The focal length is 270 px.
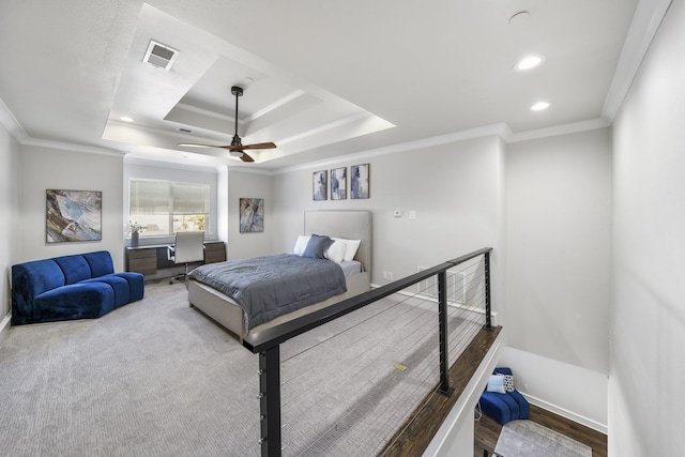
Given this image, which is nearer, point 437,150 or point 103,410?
point 103,410

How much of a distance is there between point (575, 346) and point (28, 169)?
7.65 meters

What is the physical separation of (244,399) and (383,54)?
2.72 m

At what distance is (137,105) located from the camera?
3.33 meters

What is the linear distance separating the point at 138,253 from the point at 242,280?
11.0 feet

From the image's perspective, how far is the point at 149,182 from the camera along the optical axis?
560 cm

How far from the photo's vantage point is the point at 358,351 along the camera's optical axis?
2.64 meters

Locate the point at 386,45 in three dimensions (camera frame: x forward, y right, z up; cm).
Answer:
(177, 30, 122)

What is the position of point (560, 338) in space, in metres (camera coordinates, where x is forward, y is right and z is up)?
(3.29, 2.70, -1.36)

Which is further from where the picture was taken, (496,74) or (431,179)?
(431,179)

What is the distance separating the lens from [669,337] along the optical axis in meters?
1.37

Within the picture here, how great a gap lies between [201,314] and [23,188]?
311cm

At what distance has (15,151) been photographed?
3.51 m

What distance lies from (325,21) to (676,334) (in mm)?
2451

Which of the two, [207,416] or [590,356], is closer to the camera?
[207,416]

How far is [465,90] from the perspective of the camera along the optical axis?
2.38 meters

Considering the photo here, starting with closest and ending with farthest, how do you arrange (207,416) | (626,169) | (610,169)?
(207,416) → (626,169) → (610,169)

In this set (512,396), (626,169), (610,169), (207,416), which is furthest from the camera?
(512,396)

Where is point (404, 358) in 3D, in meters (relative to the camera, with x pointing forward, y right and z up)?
(2.44, 0.56, -1.19)

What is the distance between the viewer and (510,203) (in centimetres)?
359

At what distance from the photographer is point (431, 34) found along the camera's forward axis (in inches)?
65.4

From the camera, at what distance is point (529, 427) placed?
3488mm

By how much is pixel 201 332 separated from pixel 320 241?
7.28 ft
